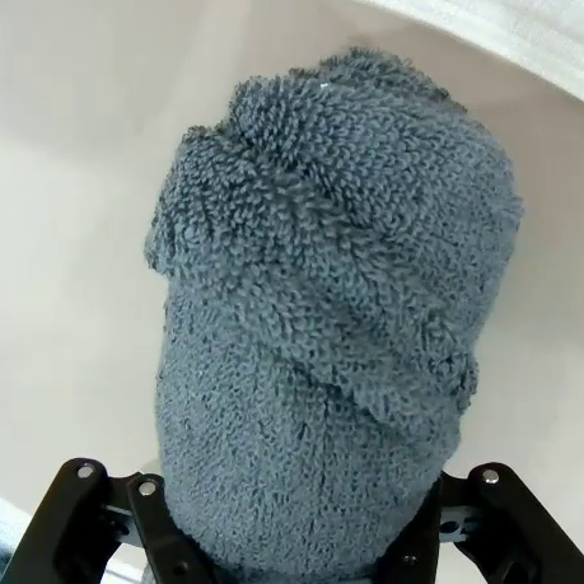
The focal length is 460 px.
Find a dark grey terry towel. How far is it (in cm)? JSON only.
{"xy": [332, 237], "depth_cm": 7.3}
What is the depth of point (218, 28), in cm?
13.9
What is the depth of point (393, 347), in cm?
7.6
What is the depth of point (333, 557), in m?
0.08
